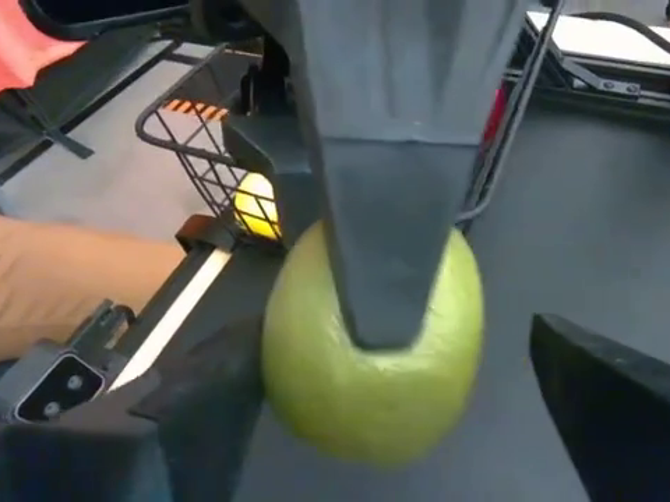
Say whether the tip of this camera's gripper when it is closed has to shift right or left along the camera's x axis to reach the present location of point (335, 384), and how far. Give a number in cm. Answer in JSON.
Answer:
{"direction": "left", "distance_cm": 1.8}

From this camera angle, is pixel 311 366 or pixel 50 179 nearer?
pixel 311 366

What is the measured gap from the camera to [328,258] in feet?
0.284

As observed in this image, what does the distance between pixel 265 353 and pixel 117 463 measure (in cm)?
4.4

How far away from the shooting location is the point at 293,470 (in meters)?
0.268

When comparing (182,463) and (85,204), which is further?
(85,204)

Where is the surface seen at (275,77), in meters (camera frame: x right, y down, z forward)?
(-0.019, -0.057, 0.149)

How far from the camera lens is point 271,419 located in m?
0.289

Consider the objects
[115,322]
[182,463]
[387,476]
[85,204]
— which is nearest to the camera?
[182,463]

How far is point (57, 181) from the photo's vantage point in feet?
5.795

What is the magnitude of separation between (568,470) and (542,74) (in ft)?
1.223

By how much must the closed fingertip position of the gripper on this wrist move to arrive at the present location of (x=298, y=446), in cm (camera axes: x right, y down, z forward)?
(-4.0, 10.1, 16.8)

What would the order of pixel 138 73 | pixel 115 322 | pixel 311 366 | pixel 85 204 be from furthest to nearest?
pixel 138 73, pixel 85 204, pixel 115 322, pixel 311 366

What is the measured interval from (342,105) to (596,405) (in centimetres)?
6.9

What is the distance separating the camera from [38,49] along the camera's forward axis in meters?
1.743

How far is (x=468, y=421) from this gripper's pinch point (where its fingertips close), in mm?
193

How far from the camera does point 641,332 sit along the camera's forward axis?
11.27 inches

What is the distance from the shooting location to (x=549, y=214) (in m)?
0.358

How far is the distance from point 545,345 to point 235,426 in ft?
0.219

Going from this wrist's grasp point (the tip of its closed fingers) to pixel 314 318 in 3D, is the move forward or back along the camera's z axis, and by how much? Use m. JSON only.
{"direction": "back", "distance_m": 0.022}

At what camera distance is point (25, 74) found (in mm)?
1671

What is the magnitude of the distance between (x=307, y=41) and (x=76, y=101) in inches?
91.54

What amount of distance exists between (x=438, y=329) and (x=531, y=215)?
0.311 meters

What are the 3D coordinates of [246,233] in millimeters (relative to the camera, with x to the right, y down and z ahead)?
(-73, -14, 380)

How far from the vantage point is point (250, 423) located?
93 millimetres

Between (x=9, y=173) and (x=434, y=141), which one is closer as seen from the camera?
(x=434, y=141)

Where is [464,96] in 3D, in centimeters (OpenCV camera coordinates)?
(2.2, -2.6, 7.4)
